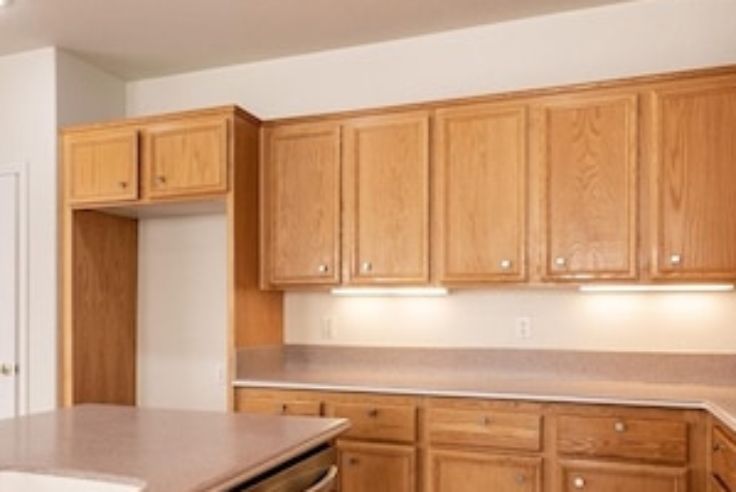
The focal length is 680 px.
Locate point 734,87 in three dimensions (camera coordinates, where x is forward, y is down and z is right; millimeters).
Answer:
(3190, -642, 1508)

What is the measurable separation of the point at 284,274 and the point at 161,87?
1594mm

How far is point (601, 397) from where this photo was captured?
9.60 ft

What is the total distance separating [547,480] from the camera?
116 inches

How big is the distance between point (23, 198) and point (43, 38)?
2.91 ft

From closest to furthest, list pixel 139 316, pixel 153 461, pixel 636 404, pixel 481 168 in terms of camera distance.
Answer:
pixel 153 461 < pixel 636 404 < pixel 481 168 < pixel 139 316

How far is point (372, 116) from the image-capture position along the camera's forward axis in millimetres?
3612

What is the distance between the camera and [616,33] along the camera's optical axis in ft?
11.9

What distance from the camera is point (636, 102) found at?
3.29 m

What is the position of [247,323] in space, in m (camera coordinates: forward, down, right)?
(3.57, 0.42, -0.66)

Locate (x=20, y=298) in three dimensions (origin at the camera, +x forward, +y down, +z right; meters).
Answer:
(3.74, 0.31, -2.03)

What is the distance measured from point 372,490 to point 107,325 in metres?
1.85

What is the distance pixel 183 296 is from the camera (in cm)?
410

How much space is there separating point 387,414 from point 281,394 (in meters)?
0.53

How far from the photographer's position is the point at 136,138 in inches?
144

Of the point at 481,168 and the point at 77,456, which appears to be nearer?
the point at 77,456

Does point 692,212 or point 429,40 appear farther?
point 429,40

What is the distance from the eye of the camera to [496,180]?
342cm

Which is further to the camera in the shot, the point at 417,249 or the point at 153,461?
the point at 417,249

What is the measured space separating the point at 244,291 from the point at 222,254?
57cm

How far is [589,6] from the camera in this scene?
3624 millimetres

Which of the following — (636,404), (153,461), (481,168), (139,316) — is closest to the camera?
(153,461)

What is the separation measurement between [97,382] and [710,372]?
3.17 meters
